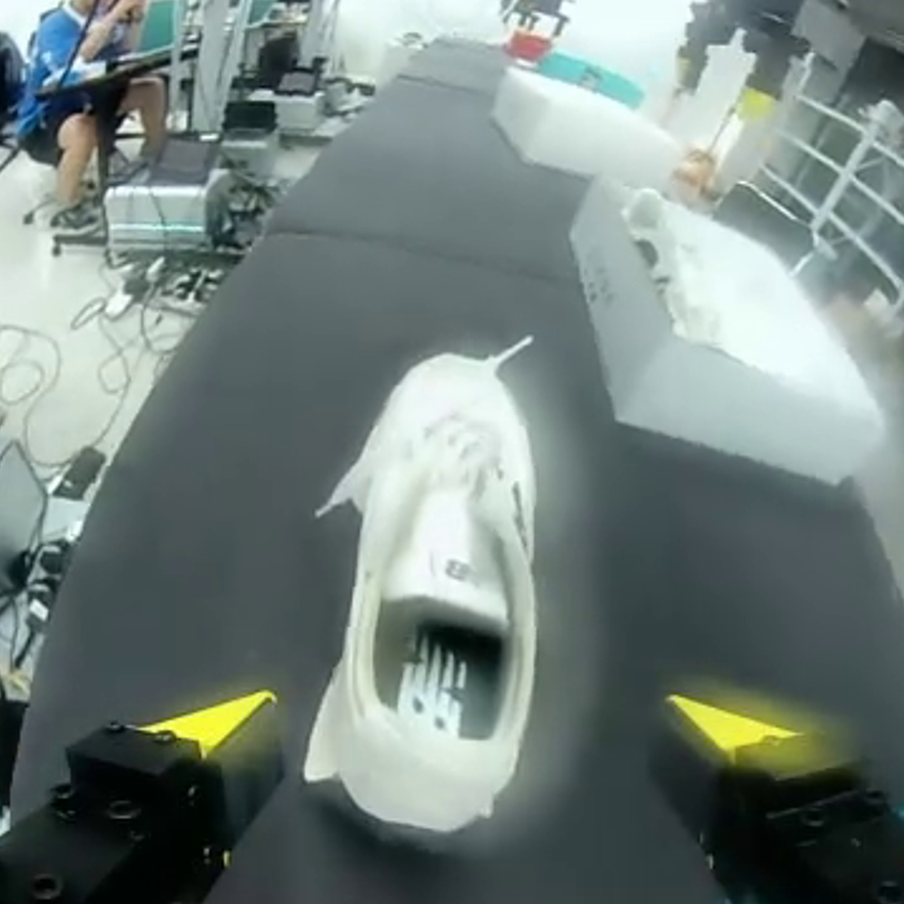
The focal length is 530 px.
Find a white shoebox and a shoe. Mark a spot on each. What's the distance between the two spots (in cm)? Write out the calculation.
White shoebox: pixel (562, 127), depth ≈ 79.8 cm
Shoe: pixel (429, 696), depth ≈ 18.1 cm
Offset across the image ≈ 80.0 cm
Depth offset = 79.8 - 18.1 = 61.7 cm
Straight-line distance = √(offset across the image² + depth offset²) = √(80.0² + 61.7²) = 101.0 cm
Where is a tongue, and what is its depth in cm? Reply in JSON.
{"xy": [446, 580], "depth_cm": 20.9}
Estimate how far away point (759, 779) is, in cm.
6.3
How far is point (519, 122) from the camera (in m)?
0.860
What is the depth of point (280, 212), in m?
0.518
